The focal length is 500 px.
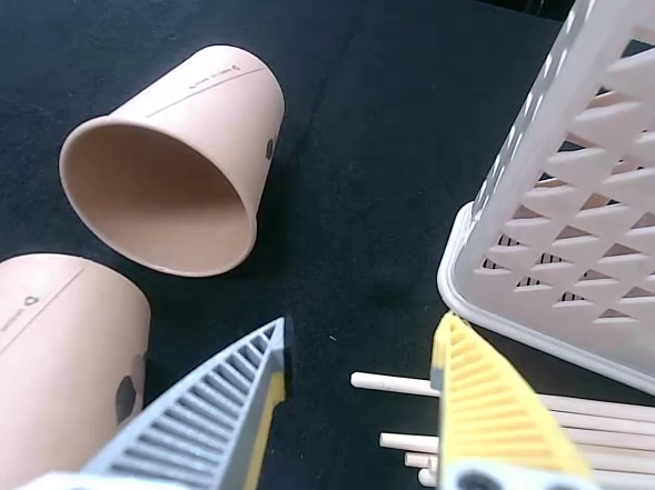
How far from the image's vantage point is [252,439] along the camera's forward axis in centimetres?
9.6

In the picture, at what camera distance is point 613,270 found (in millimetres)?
175

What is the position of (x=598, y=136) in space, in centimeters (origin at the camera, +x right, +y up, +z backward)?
(7.7, 3.1, -14.7)

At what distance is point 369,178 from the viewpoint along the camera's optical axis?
0.257 meters

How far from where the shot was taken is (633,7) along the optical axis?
0.125 metres

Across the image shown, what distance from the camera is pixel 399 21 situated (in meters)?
0.350

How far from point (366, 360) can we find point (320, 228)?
0.066 metres

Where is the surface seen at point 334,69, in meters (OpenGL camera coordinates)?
(0.004, 0.107, -0.308)

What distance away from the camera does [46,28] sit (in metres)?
0.296

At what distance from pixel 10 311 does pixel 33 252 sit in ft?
0.277

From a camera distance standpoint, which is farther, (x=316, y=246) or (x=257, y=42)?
(x=257, y=42)

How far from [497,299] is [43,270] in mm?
163

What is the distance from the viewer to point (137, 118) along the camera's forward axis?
0.524 ft

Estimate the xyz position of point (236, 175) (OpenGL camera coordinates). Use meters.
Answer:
(-0.031, 0.024, -0.171)

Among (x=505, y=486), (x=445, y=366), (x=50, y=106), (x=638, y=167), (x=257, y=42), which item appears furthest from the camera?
(x=257, y=42)

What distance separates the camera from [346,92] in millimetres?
295

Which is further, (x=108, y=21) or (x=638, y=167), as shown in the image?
(x=108, y=21)

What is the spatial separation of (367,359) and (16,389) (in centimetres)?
12.0

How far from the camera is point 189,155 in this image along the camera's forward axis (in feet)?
0.770

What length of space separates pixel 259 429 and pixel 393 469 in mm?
93

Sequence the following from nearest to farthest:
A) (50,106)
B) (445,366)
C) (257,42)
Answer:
(445,366) < (50,106) < (257,42)

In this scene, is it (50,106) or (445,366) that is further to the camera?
(50,106)

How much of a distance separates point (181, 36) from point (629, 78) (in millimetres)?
257
